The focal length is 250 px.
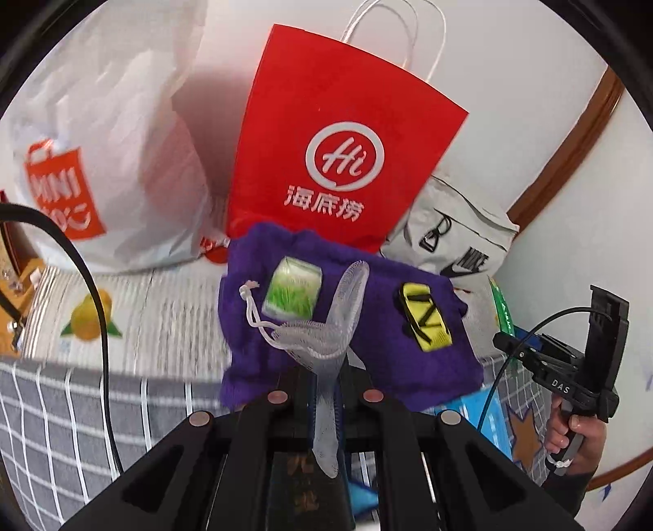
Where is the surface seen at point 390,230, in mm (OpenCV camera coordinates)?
(97, -76, 340)

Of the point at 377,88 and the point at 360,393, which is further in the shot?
the point at 377,88

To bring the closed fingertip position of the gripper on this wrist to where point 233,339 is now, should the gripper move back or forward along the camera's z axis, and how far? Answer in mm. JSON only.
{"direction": "forward", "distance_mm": 78}

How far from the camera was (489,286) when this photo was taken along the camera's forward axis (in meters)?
0.565

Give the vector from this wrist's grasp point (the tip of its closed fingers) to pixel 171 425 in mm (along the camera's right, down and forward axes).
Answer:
(-132, 89, 34)

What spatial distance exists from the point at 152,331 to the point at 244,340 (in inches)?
4.20

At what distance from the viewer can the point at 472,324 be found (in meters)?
0.430

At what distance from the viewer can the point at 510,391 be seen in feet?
1.161

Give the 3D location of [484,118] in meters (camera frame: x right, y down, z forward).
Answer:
(0.309, -0.316, 0.325)

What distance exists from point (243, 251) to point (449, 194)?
314mm

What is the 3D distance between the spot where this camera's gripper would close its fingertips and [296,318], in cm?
14.0

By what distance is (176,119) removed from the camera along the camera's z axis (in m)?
0.155

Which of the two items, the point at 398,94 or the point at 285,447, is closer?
the point at 285,447

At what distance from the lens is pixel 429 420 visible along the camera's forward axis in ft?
0.226

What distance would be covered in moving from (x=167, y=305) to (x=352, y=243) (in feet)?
0.834

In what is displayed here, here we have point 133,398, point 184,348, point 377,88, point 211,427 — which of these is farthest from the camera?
point 184,348

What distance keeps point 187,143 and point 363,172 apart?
0.626 ft

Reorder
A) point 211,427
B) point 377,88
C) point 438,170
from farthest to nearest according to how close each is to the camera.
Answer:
point 438,170 > point 377,88 > point 211,427

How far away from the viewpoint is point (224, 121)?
0.275m

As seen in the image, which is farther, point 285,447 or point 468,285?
point 468,285

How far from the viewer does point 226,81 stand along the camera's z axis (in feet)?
0.744

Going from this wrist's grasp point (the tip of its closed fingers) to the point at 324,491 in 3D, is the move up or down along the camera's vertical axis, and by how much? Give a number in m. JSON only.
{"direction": "down", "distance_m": 0.119}

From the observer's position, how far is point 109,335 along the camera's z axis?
0.188m

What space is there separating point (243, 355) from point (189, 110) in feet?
1.052

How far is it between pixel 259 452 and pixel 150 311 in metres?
0.242

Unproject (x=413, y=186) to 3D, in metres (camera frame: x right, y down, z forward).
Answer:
(0.113, -0.121, 0.281)

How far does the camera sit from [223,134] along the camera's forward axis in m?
0.292
